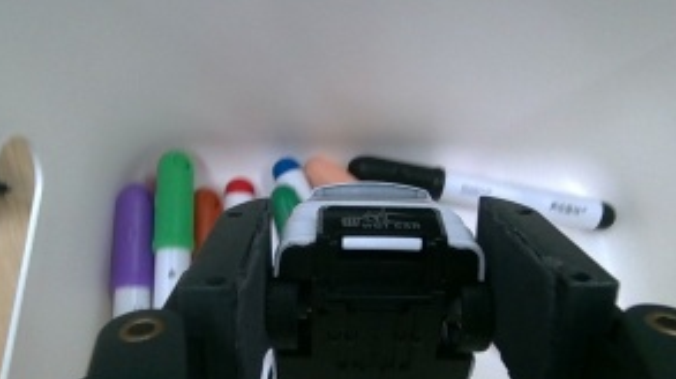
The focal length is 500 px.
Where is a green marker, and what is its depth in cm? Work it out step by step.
Position in the image: (174, 199)
Opposite edges: (155, 228), (192, 228)
Apparent size = 192 - 155 = 37 px
True size ≈ 1.5 cm
Depth = focal length × true size / apparent size = 500 × 1.5 / 37 = 20.3 cm
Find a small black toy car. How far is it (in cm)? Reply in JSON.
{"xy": [370, 317], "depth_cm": 9.0}
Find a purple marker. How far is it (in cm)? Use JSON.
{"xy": [132, 239], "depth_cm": 20.5}
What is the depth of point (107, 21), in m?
0.157
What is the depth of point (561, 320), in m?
0.071
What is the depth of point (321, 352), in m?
0.092
